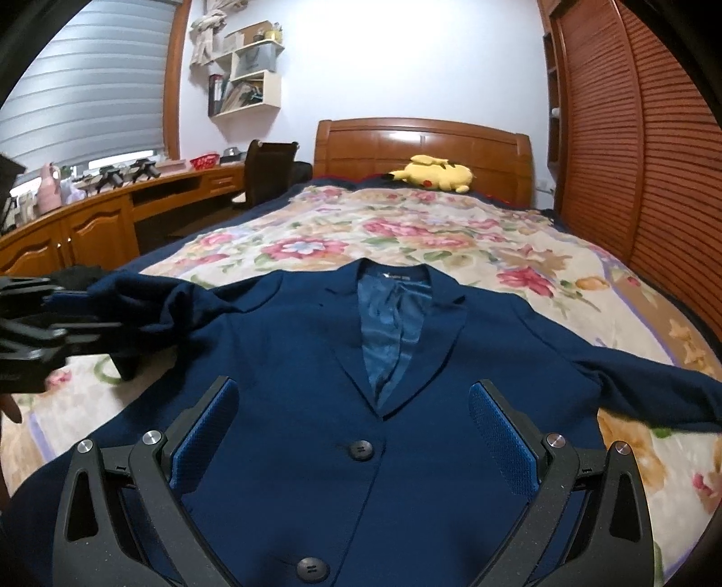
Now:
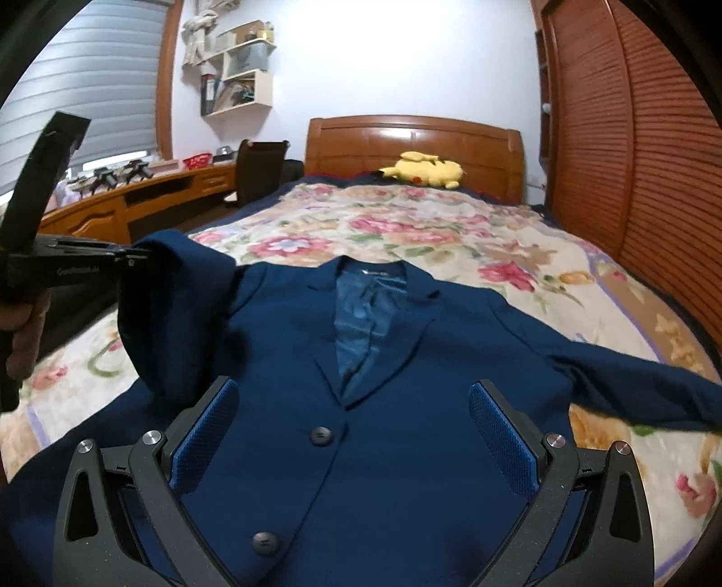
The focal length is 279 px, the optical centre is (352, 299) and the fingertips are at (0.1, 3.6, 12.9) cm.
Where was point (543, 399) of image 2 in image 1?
[572, 404]
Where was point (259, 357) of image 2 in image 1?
[280, 365]
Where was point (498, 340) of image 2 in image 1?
[526, 345]
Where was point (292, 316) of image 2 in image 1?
[314, 322]
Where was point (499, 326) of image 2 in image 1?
[526, 331]
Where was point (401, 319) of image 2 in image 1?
[431, 325]
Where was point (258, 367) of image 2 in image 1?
[280, 376]
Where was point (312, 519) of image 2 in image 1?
[358, 537]
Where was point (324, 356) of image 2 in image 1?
[351, 364]
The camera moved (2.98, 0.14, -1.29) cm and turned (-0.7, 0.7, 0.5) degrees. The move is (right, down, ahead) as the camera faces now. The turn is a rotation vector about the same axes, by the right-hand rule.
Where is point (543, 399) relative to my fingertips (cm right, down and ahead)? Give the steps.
Match in image 1: (572, 404)
Lens distortion: too large to triangulate
Depth by eye: about 20.3 cm
Right of the camera: about 17.8 cm
Down from the camera: about 9.3 cm
From the fingertips = (right, down, depth) - fingertips = (17.8, 9.3, 20.3) - (0.1, 3.6, 12.9) = (17.7, 5.7, 7.4) cm
Would the fingertips close on that exact spot? no
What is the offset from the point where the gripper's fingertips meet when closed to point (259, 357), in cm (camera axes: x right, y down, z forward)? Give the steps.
Match in image 1: (280, 365)
Lens distortion: too large to triangulate
Depth by eye: about 28.1 cm
Right of the camera: about -9.9 cm
Down from the camera: about 6.2 cm
From the fingertips = (right, down, depth) - fingertips = (-9.9, 6.2, 28.1) - (0.1, 3.6, 12.9) = (-10.0, 2.6, 15.2) cm
Would the fingertips close on that exact spot? no
